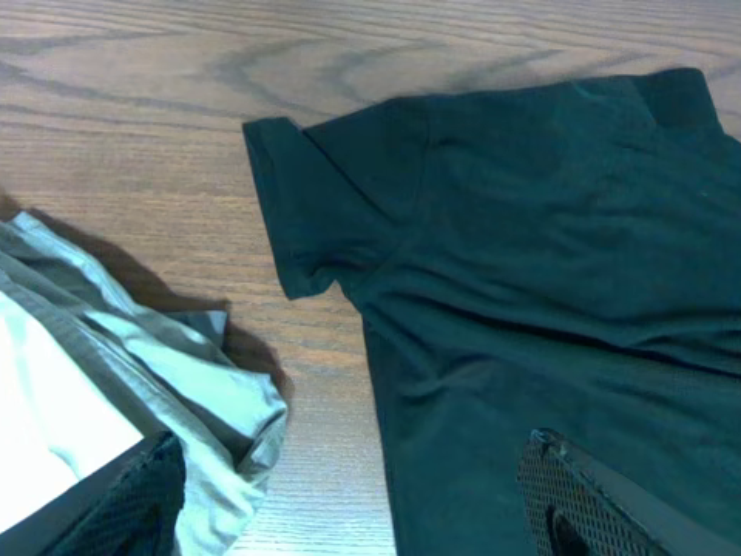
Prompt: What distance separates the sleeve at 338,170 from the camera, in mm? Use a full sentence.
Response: The distance between the lens and the sleeve at 338,170 is 414 mm.

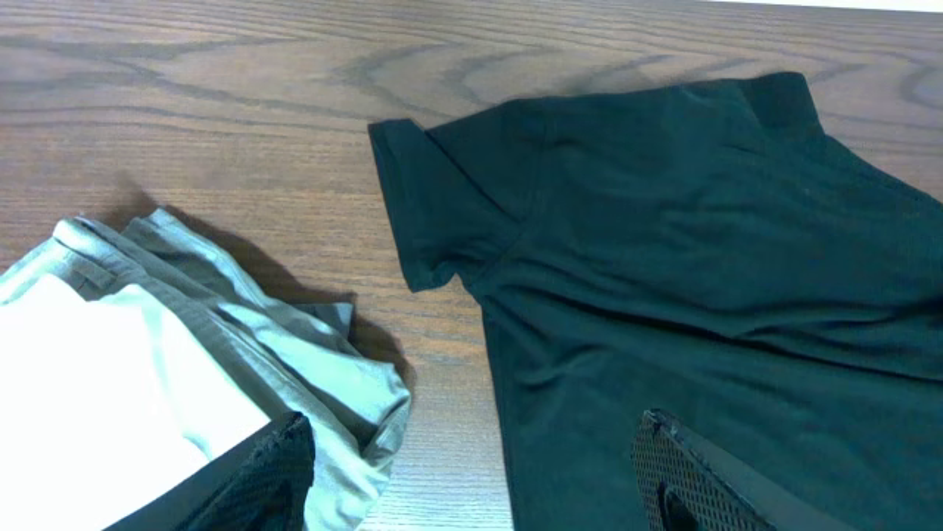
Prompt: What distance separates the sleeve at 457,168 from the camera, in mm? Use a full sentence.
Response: The distance between the lens and the sleeve at 457,168 is 414 mm.

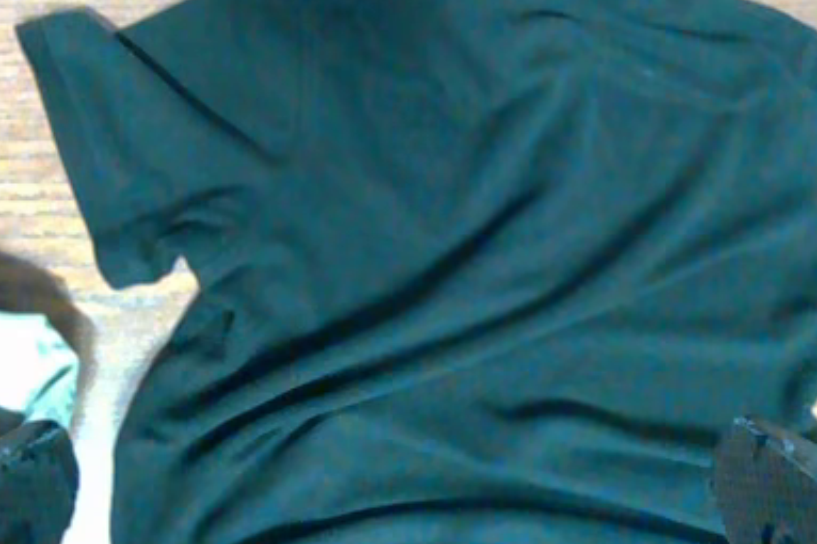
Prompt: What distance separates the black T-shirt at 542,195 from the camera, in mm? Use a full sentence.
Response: The distance between the lens and the black T-shirt at 542,195 is 414 mm.

